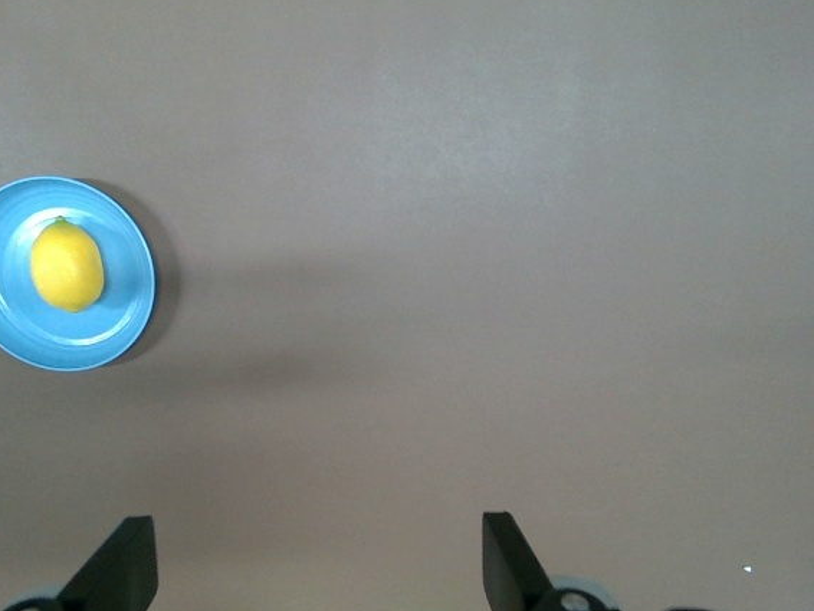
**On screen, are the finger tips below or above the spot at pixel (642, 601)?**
above

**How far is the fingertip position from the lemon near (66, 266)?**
44.9 centimetres

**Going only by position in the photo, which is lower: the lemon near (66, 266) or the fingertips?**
the fingertips

